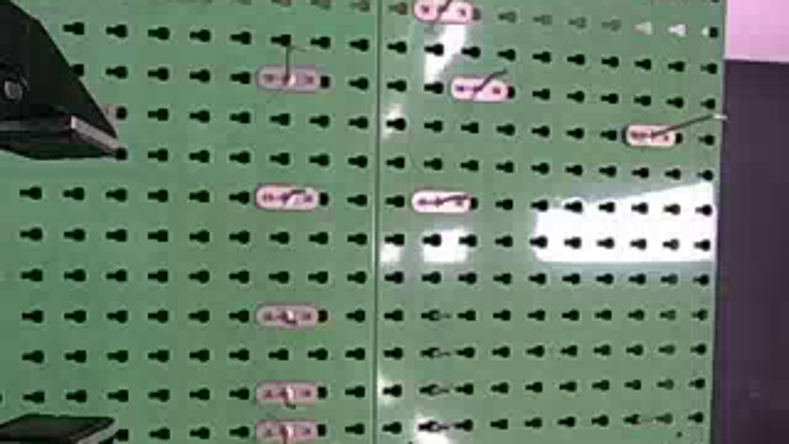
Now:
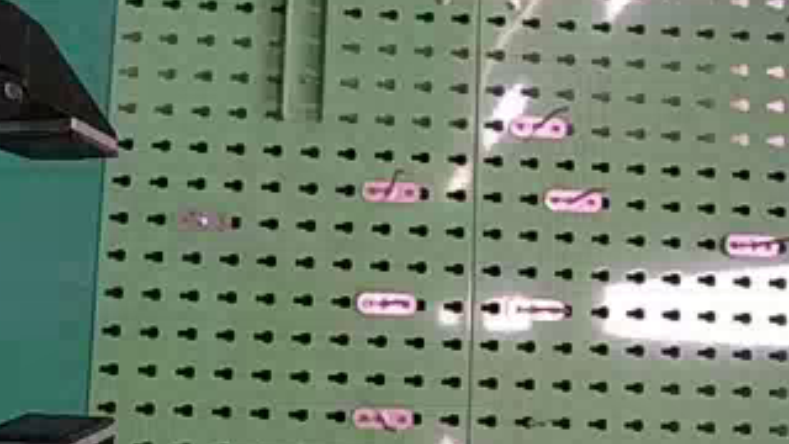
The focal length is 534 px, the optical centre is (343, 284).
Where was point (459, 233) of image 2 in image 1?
[363, 123]
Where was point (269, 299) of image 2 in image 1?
[163, 195]
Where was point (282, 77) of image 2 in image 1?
out of view
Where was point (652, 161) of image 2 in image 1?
[558, 49]
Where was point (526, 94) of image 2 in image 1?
out of view
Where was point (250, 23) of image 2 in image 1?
out of view
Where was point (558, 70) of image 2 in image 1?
out of view
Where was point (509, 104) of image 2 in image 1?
out of view
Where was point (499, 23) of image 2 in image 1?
out of view
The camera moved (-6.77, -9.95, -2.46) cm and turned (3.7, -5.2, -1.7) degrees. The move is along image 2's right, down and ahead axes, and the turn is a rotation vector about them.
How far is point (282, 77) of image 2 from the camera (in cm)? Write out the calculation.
Match in image 1: out of view, so can't triangulate
Estimated depth ≈ 77.5 cm
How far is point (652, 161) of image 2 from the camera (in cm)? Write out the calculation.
Match in image 1: (558, 49)
Lens distortion: small
Corrected for the turn = (558, 49) rotated by (-3.7, 5.2, 1.7) degrees = (617, 87)
Disparity in y = 87 - 161 = -74 px
Pixels from centre = 87 - 284 = -197 px
Depth = (focal length · move down - pixels from centre · move ahead) / disparity = (534 · (-9.95) - (-197) · (-2.46)) / (-74) = (-5313.3 - 484.62) / (-74) = -5797.92 / (-74) = 78.4 cm
